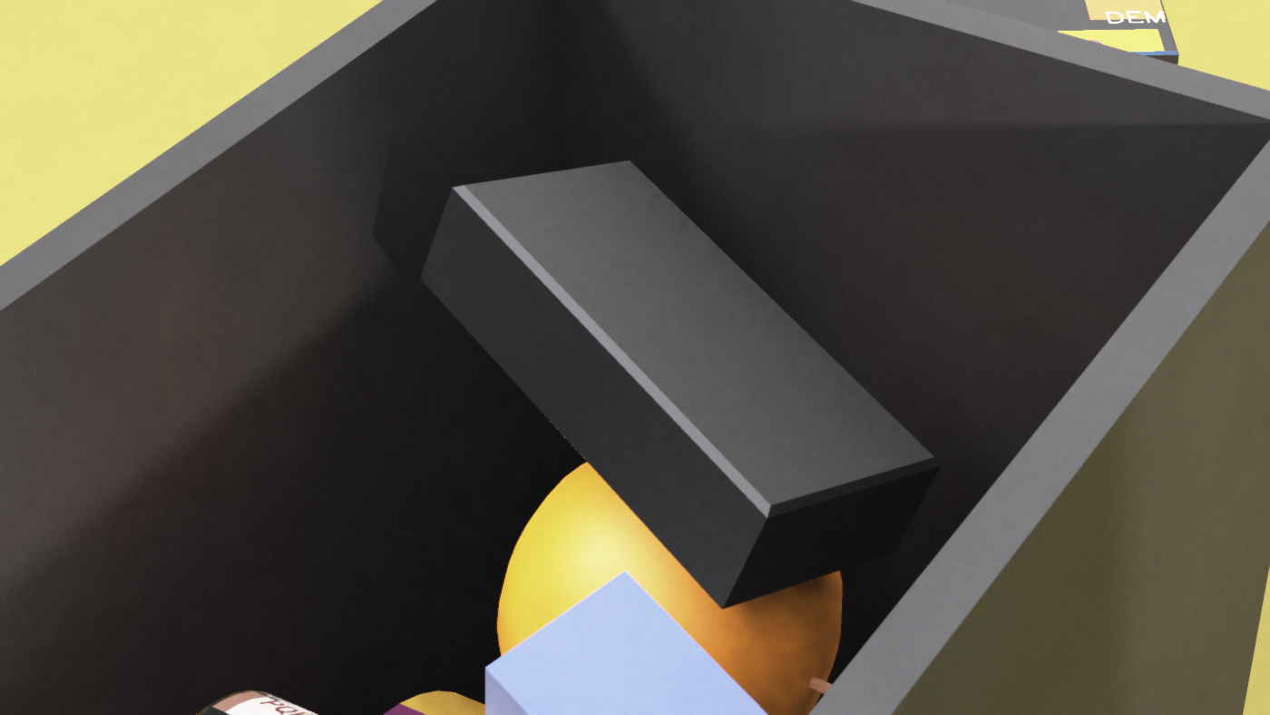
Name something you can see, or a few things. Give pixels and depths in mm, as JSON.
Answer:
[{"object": "block", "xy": [678, 378], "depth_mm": 470}]

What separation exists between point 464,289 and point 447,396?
0.093 meters

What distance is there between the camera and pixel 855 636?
641 mm

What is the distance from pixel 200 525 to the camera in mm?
521

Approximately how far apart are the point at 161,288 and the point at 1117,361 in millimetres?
191

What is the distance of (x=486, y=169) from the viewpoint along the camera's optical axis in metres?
0.573

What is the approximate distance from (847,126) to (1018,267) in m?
0.050

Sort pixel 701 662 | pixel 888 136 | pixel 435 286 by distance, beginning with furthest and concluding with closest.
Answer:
pixel 888 136, pixel 435 286, pixel 701 662

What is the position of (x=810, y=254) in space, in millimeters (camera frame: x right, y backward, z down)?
(42, -576, -25)

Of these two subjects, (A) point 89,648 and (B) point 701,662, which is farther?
(A) point 89,648

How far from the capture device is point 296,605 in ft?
1.849

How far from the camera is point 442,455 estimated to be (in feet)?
1.965

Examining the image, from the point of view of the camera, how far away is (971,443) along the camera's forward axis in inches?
22.81

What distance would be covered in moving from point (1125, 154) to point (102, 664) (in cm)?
24.3

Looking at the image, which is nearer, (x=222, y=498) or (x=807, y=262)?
(x=222, y=498)

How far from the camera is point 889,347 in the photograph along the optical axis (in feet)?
1.895

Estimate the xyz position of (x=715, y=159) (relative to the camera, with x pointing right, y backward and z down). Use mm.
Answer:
(19, -576, -48)

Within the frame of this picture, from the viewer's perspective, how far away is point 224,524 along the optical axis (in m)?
0.528
